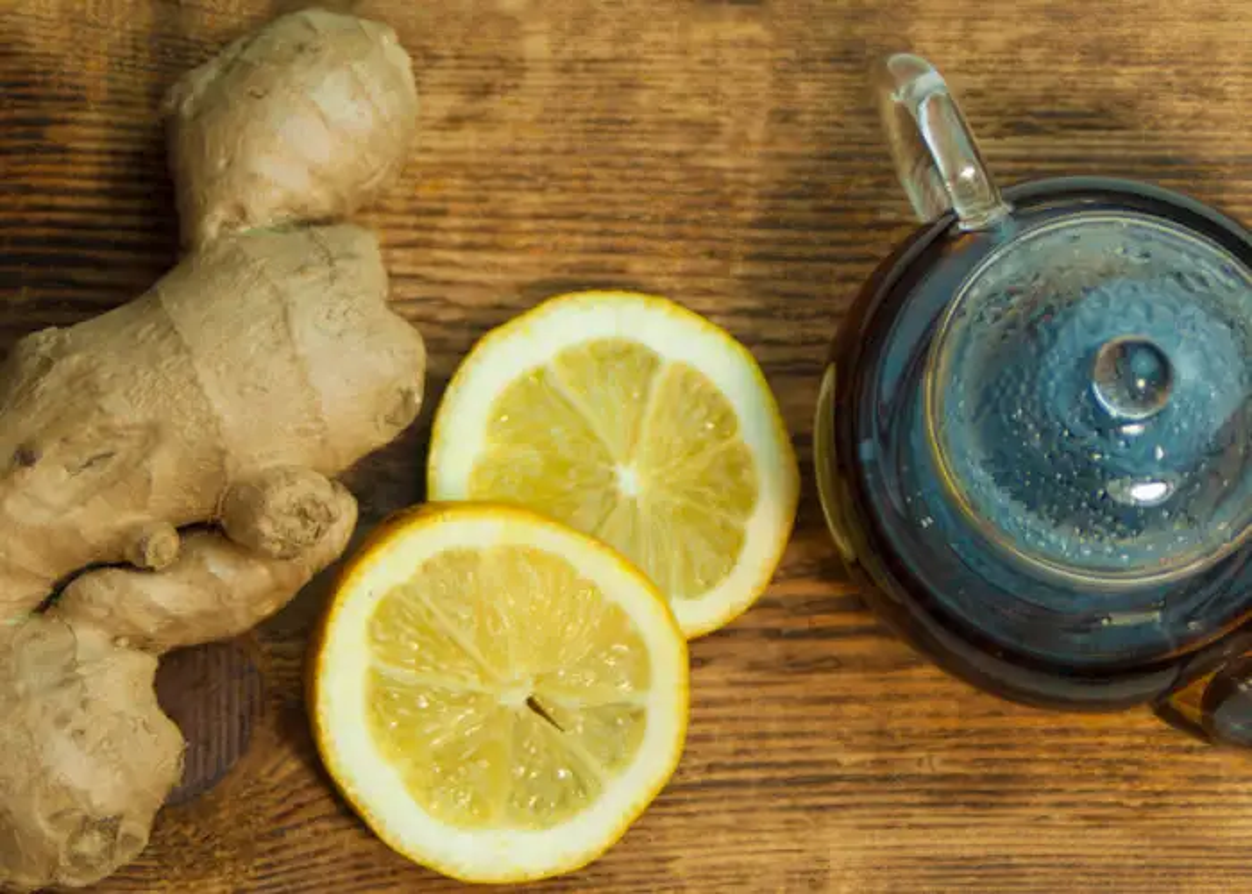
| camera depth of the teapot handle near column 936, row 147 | 36 centimetres |
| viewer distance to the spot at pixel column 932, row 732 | 42 centimetres |
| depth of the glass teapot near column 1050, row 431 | 34 centimetres |
